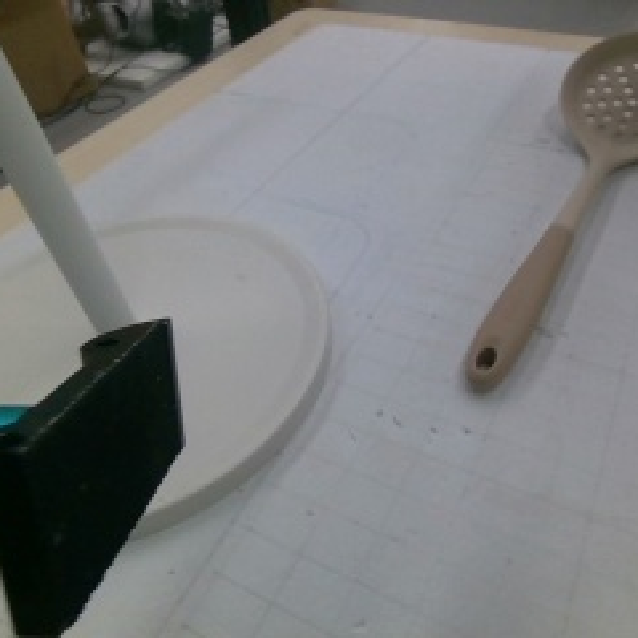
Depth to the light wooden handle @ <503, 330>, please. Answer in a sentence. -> From the lens, the light wooden handle @ <503, 330> is about 274 mm away.
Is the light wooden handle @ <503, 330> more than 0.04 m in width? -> no
